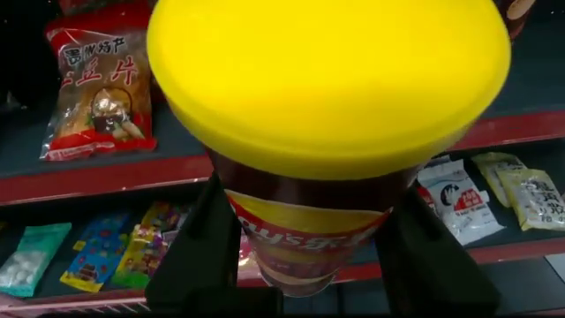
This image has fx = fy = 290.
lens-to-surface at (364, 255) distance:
69 centimeters
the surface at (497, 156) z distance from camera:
86 centimeters
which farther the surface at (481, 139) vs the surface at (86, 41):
the surface at (86, 41)
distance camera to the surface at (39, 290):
74 centimeters
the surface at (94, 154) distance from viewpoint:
45 centimeters
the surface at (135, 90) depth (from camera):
45 centimeters
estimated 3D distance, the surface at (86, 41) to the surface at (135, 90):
13 centimeters
